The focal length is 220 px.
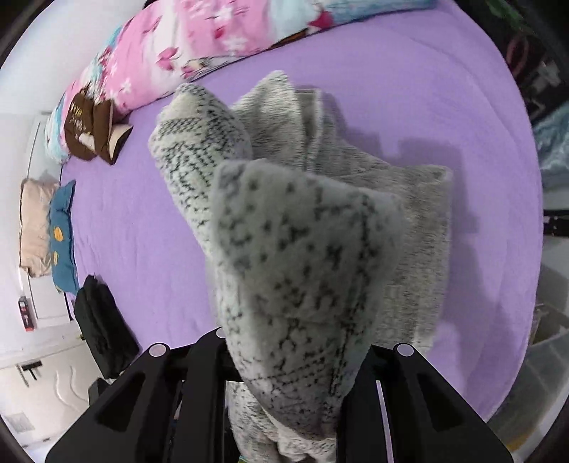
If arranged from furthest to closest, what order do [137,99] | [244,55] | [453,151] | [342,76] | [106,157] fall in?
[106,157] > [137,99] > [244,55] > [342,76] > [453,151]

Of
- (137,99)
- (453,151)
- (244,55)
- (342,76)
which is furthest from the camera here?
(137,99)

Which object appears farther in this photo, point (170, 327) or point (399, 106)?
point (170, 327)

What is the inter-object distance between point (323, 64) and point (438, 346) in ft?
1.695

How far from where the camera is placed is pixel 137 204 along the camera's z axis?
0.544 meters

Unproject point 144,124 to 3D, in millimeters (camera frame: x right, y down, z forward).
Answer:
(-413, -353, 514)

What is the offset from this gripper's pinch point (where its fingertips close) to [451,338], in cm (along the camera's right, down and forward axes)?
(26.0, 11.4, 10.4)

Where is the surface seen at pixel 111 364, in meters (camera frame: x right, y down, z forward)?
(-0.599, 0.442, 0.516)

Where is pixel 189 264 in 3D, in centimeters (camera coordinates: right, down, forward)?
(-20.3, 5.6, 46.7)

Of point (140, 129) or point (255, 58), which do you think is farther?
point (140, 129)

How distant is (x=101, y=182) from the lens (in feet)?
2.132

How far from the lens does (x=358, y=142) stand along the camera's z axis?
0.302 m

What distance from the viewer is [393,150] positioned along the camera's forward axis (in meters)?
0.278

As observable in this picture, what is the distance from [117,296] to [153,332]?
23.7 cm

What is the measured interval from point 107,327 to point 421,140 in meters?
0.975

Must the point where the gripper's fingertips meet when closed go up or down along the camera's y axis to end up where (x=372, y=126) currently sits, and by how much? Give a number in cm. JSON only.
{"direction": "up", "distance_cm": 21.1}

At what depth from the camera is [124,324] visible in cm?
61.9

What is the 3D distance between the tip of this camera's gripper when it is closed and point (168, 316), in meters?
0.537

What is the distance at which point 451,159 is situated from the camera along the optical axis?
0.769 feet

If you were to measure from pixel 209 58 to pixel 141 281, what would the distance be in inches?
25.01

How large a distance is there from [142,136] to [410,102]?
686 millimetres

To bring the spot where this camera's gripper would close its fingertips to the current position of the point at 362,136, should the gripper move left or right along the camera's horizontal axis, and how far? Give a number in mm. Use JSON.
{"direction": "right", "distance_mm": 126}

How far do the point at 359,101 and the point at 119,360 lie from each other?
3.314 ft

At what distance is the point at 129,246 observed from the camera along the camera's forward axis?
22.84 inches

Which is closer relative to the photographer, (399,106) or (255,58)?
(399,106)

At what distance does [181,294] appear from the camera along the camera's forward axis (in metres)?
0.493

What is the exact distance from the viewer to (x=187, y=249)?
1.519 ft
